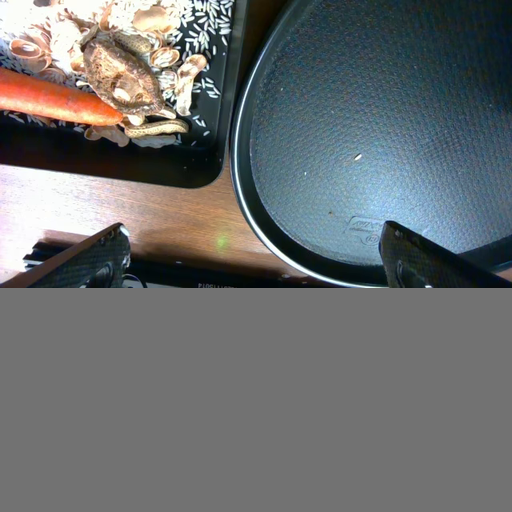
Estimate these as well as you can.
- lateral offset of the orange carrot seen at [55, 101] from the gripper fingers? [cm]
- Left: 13.9cm
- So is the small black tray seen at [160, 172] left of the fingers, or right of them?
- Left
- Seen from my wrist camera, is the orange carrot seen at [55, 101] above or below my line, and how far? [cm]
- Up: 2.1cm
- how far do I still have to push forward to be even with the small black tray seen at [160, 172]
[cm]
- 9.7cm
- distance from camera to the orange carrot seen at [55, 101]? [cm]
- 17.9cm
